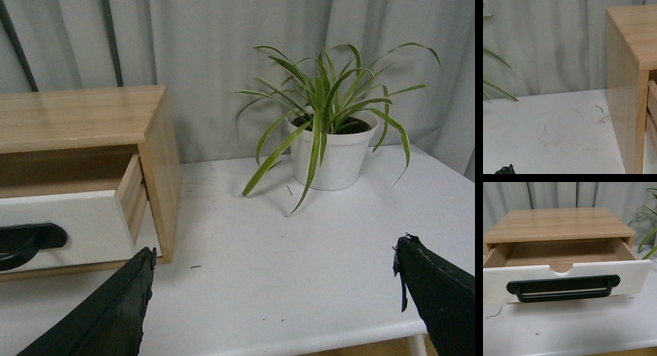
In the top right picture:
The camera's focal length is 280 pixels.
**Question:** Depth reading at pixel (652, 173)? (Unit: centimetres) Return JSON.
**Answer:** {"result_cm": 36.8}

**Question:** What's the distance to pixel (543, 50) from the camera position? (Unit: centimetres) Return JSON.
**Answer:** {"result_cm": 61.7}

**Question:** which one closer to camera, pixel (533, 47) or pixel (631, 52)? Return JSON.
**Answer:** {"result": "pixel (631, 52)"}

